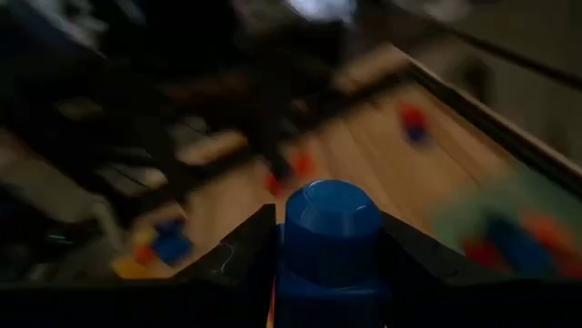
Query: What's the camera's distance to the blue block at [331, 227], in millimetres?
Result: ~71 mm.
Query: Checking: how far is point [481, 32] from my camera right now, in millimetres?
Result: ~2193 mm.
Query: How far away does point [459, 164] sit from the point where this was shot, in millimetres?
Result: ~445 mm.
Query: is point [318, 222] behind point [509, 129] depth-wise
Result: No.
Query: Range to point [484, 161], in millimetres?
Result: ~430 mm.
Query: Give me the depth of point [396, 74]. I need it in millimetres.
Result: ~663 mm.
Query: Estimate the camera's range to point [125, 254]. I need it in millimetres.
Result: ~637 mm.
